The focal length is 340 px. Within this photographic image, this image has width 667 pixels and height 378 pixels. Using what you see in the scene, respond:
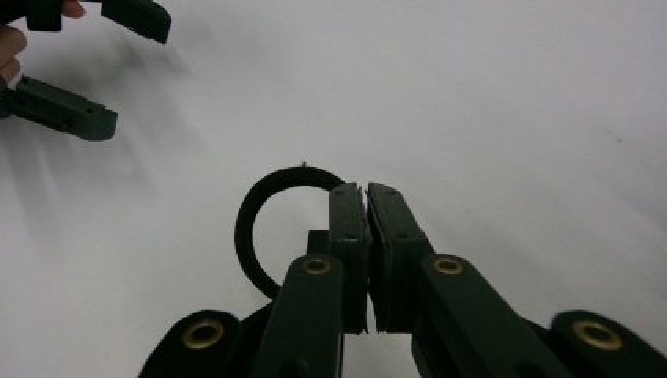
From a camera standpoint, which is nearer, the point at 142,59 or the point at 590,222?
the point at 590,222

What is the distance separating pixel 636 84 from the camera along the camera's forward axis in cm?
19.7

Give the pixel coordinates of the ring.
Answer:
(263, 213)

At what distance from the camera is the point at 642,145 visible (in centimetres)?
17.8

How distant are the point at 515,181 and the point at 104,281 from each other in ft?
0.721

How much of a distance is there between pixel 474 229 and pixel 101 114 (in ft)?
0.635

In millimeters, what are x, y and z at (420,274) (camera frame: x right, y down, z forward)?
(18, 18, 71)

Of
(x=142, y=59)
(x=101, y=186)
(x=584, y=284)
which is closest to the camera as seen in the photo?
(x=584, y=284)

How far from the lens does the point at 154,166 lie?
0.209 m

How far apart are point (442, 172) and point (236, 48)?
0.177 metres

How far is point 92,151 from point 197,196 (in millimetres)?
88

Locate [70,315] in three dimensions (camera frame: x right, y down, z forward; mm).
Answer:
(-132, 64, 170)

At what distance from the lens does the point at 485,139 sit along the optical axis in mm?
191

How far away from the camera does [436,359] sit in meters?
0.066

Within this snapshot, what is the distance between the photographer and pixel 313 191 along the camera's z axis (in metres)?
0.188

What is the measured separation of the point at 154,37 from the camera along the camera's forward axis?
0.760 feet

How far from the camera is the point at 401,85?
217 millimetres

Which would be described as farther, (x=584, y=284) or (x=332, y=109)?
(x=332, y=109)
